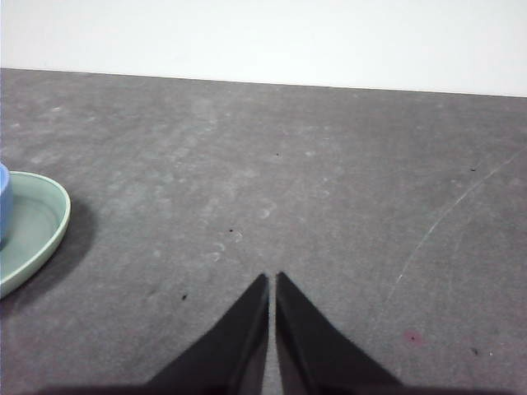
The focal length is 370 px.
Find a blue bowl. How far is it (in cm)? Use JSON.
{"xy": [6, 191], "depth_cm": 28.2}
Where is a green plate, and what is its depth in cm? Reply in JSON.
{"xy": [41, 201], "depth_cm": 35.3}
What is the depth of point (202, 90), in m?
0.673
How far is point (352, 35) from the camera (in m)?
0.645
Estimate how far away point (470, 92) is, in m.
0.663
